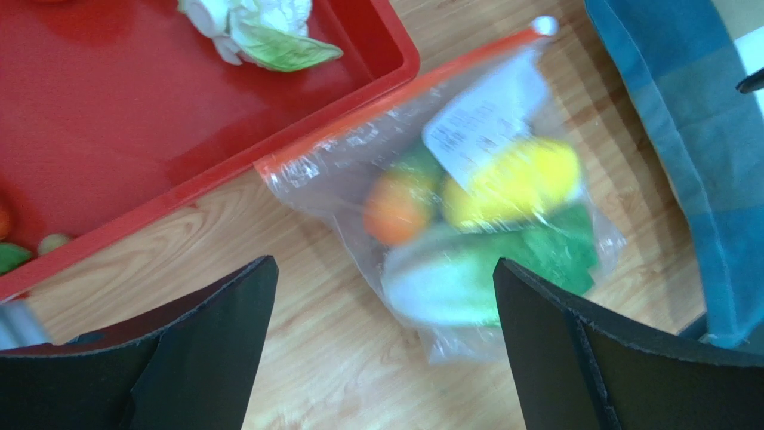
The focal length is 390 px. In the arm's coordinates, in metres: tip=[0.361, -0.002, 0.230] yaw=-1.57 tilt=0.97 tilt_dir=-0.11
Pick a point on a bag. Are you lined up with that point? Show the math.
Bag: at (439, 177)
Going straight down, the gripper lands at: (349, 259)
Gap right in the picture ≈ 0.062 m
Gap up in the picture ≈ 0.065 m
Picture right, in the arm's axes = (cos(yaw), sin(yaw)) = (cos(-1.57), sin(-1.57)) = (0.001, -1.000)
Picture up, in the arm's axes = (-sin(yaw), cos(yaw)) = (1.000, 0.001)
Move = gap right × picture right + gap up × picture up = 0.062 × (0.001, -1.000) + 0.065 × (1.000, 0.001) = (0.065, -0.062) m
Goal = tip + move = (0.361, -0.002) + (0.065, -0.062) = (0.426, -0.064) m
Length of the move = √(0.065² + (-0.062)²) = 0.090 m
Lined up (within 0.02 m)? 0.090 ≥ 0.02, so no
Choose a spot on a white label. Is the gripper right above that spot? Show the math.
White label: at (478, 124)
Going straight down, the gripper lands at: (349, 259)
Gap right in the picture ≈ 0.087 m
Gap up in the picture ≈ 0.101 m
Picture right, in the arm's axes = (cos(yaw), sin(yaw)) = (cos(-1.57), sin(-1.57)) = (0.001, -1.000)
Picture up, in the arm's axes = (-sin(yaw), cos(yaw)) = (1.000, 0.001)
Move = gap right × picture right + gap up × picture up = 0.087 × (0.001, -1.000) + 0.101 × (1.000, 0.001) = (0.101, -0.087) m
Goal = tip + move = (0.361, -0.002) + (0.101, -0.087) = (0.462, -0.089) m
Length of the move = √(0.101² + (-0.087)²) = 0.133 m
Lined up (within 0.02 m)? 0.133 ≥ 0.02, so no
